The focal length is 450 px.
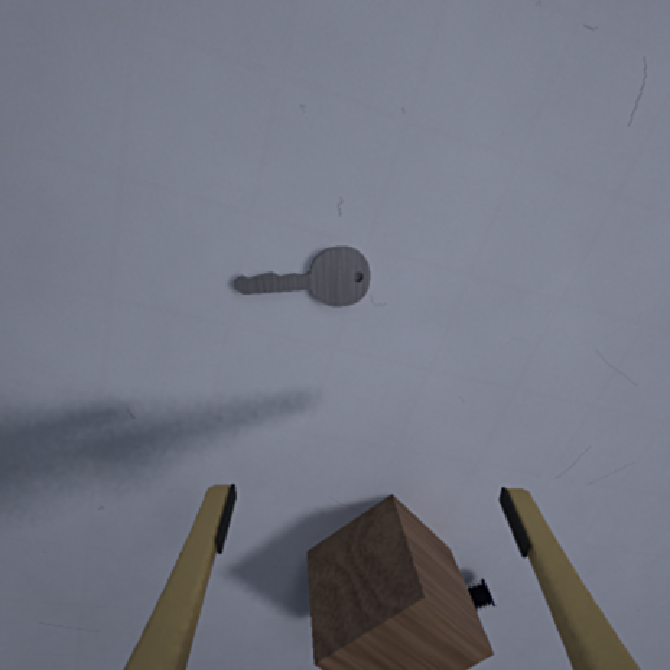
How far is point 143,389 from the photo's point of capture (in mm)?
186

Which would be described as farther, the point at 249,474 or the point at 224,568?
the point at 224,568

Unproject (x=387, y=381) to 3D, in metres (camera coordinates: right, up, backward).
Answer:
(0.024, -0.021, -0.198)

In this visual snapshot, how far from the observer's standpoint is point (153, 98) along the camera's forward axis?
0.480ft

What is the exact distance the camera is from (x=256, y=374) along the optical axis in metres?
0.189

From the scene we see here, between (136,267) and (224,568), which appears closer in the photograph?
(136,267)

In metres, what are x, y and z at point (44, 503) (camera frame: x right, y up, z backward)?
(-0.135, -0.078, -0.203)

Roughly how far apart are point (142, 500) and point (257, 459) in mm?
59

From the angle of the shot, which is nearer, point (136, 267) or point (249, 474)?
point (136, 267)

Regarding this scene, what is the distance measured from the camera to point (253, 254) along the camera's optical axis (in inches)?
6.67

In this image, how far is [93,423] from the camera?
19.0 centimetres

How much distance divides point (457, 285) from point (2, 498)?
0.735 feet

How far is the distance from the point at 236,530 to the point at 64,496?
8.2 centimetres

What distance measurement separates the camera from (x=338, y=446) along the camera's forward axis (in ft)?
0.687

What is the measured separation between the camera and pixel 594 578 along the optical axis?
0.894 feet

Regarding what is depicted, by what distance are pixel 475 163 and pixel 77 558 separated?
10.12 inches

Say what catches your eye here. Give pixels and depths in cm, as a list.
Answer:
- block [392, 607]: 17.8 cm
- key [321, 277]: 17.2 cm

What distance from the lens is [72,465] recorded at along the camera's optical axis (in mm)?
197
